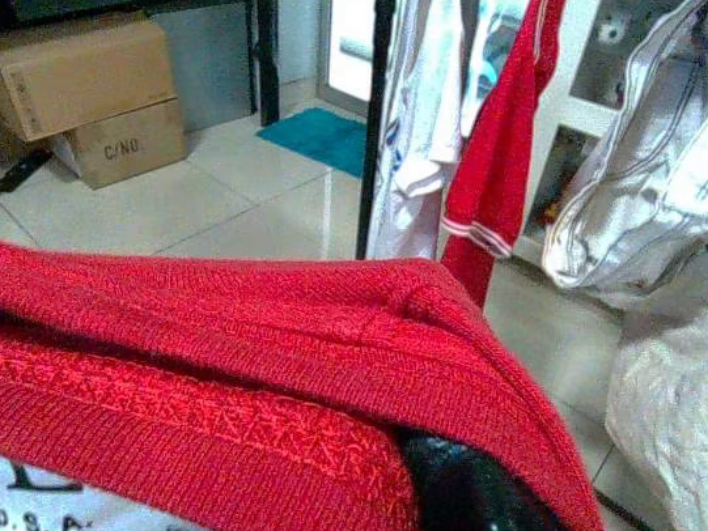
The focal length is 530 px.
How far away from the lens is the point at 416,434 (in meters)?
0.07

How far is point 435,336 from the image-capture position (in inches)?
3.17

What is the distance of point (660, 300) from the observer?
0.59m

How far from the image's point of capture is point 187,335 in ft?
0.24

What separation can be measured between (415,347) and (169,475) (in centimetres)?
3.7

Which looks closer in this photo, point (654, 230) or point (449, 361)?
point (449, 361)

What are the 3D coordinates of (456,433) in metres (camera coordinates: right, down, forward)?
(0.012, 0.020, 0.064)

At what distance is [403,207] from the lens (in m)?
0.69

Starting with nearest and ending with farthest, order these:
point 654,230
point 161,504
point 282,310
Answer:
point 161,504, point 282,310, point 654,230

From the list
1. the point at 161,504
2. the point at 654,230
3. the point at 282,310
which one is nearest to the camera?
the point at 161,504

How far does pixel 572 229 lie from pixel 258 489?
672 millimetres

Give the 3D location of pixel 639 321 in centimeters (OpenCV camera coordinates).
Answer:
(33.6, 6.5, 62.5)

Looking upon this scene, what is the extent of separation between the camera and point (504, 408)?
69 millimetres

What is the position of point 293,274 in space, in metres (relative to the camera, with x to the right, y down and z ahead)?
(-0.011, 0.002, 0.095)

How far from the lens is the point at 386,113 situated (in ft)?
2.59

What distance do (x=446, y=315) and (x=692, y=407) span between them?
53.3 cm

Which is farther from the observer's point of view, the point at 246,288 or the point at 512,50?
the point at 512,50

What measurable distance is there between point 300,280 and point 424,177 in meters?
0.56

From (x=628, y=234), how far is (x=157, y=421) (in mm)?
542

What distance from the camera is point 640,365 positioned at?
59.3cm

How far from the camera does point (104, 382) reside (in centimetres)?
6.9

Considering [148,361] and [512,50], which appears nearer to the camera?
[148,361]
